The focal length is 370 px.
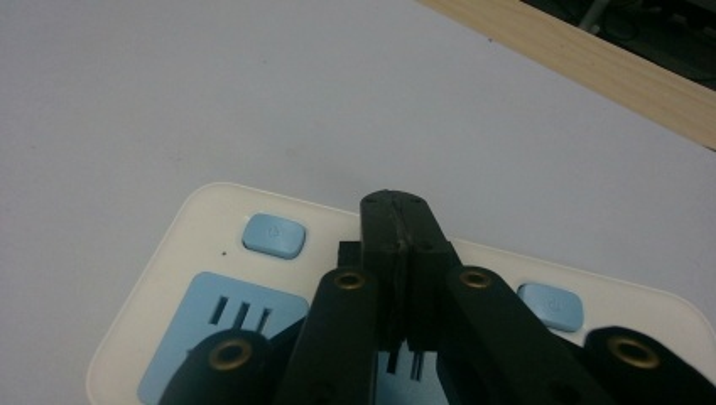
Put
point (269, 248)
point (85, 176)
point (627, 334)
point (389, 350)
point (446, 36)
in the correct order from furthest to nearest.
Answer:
point (446, 36)
point (85, 176)
point (269, 248)
point (389, 350)
point (627, 334)

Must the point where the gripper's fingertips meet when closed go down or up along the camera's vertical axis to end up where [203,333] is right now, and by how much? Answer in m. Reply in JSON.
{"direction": "down", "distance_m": 0.028}

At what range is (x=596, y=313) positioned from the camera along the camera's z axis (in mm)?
108

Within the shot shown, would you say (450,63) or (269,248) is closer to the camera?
(269,248)

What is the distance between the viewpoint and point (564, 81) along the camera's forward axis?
8.39 inches

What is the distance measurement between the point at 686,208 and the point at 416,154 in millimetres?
128

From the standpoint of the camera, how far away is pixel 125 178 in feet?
0.508

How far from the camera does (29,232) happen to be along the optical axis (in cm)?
13.9

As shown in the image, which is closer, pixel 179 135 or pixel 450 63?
pixel 179 135

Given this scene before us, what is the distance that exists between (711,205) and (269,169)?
0.678 feet

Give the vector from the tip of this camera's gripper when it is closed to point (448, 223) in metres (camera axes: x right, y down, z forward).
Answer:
(0.030, 0.003, 0.043)

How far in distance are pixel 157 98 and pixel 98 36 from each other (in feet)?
0.217

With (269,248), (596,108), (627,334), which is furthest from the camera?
(596,108)

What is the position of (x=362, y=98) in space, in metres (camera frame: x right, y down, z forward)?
(0.003, -0.054, 0.192)

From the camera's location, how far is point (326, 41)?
217 mm

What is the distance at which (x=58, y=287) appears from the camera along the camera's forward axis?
0.128 m

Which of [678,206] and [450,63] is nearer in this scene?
[678,206]

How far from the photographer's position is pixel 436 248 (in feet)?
0.249

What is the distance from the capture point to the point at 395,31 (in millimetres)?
228

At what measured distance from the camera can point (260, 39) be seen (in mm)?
212

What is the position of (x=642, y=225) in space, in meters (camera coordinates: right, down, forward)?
(0.127, 0.010, 0.162)

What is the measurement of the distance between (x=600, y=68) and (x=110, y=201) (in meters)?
0.303

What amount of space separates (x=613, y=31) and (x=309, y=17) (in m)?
1.548

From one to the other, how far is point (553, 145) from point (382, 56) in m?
0.105

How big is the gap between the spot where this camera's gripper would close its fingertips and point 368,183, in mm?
53

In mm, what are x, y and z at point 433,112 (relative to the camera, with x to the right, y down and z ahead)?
(39, -47, 191)

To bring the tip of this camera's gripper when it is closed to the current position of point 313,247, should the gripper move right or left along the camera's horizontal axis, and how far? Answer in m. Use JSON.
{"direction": "left", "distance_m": 0.022}
